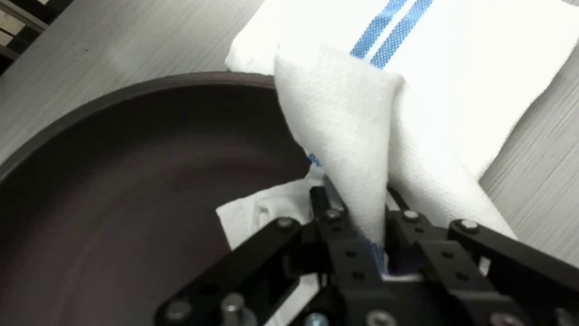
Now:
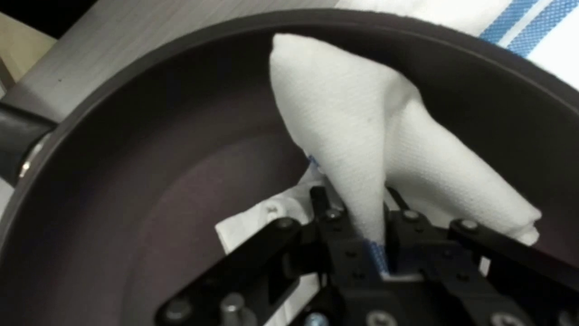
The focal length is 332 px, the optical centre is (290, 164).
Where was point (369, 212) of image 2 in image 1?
moved
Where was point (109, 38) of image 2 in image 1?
[24, 99]
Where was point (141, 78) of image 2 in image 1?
[54, 136]
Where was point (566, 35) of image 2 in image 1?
[392, 70]
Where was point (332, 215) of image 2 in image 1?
on the gripper
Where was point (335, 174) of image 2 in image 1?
moved
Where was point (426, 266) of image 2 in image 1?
on the gripper
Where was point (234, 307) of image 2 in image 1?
on the gripper
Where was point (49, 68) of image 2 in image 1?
out of view
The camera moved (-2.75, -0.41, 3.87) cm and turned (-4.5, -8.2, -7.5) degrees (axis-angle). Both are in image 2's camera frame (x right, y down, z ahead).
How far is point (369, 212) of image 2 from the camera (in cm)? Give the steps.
Match in image 1: it moved, so can't triangulate
Estimated depth ≈ 13.2 cm
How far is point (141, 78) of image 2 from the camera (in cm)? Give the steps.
Match in image 1: (54, 136)
Lens distortion: small
With the camera's turn undone = (54, 136) rotated by (4.5, 8.2, 7.5) degrees = (124, 87)
Shift in x = 124 - 141 = -17 px
Pixels from centre = 124 - 290 = -166 px
Depth = (focal length * move right - pixels from centre * move ahead) / shift = (332 * (-2.75) - (-166) * 3.87) / (-17) = (-913 - (-642.42)) / (-17) = -270.58 / (-17) = 15.9 cm
